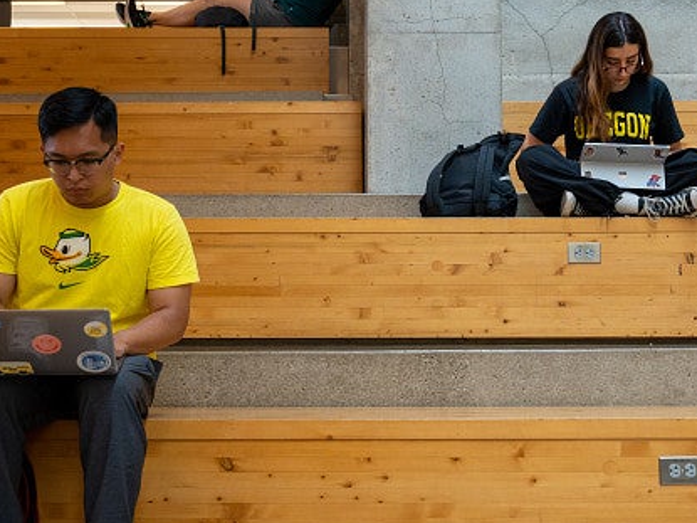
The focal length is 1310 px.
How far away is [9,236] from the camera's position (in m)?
2.68

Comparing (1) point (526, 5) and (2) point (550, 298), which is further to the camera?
(1) point (526, 5)

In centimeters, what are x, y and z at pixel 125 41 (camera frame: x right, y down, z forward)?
(-88, -86, 513)

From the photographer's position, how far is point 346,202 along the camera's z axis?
153 inches

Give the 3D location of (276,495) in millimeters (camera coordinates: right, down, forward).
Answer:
(-148, 479, 2677)

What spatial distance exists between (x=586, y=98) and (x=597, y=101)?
0.10ft

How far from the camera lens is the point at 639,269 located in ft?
10.8

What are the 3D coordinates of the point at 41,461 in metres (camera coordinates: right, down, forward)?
(-0.63, 0.41, 2.67)

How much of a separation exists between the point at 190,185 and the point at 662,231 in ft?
5.28

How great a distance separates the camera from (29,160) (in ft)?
13.7

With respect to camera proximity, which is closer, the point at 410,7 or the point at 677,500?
the point at 677,500

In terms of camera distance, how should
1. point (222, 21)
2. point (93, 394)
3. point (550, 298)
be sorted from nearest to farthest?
point (93, 394) → point (550, 298) → point (222, 21)

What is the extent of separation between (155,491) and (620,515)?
3.13 ft

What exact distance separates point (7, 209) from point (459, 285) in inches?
46.0

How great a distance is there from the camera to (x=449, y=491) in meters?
2.69

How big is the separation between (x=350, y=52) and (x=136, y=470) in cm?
268

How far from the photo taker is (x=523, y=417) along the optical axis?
2720mm

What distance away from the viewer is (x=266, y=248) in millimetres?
3323

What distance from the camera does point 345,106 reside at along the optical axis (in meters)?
4.29

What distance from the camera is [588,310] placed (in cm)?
329

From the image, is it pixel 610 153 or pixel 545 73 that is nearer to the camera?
pixel 610 153

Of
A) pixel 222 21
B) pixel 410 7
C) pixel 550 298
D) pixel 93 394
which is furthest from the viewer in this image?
pixel 222 21

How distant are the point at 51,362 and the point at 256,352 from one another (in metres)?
0.76
